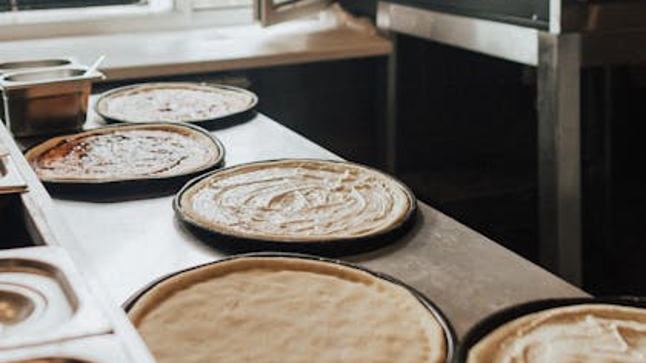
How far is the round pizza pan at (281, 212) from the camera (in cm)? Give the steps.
Edges: (173, 206), (418, 206)
Physical size ≈ 39.6 cm
Size in the image = 418 - 173 = 245 px
Focal length ≈ 890 px
Depth = focal length · physical size / size in the image = 890 · 39.6 / 245 = 143.9 cm
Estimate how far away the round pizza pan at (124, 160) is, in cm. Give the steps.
Edges: (31, 168), (224, 149)
Physical size ≈ 37.6 cm
Size in the image = √((224 - 31)² + (168 - 149)²) = 194 px
Depth = focal length · physical size / size in the image = 890 · 37.6 / 194 = 172.5 cm
